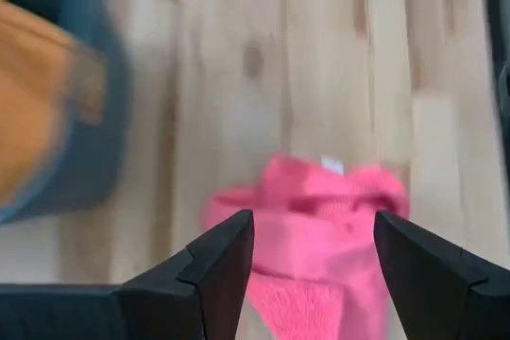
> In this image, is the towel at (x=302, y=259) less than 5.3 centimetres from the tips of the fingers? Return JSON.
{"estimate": false}
